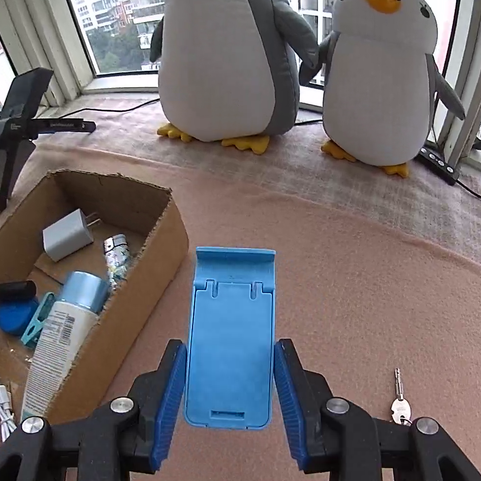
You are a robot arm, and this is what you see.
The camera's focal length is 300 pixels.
- To hold on to the key at (x=400, y=403) with a single half-width crop, which side should I cut away, left or right?
= left
- If a spotlight crossed the photo starting at the left edge, would it light the cardboard box at (x=159, y=272) after or before lighting the centre?
= before
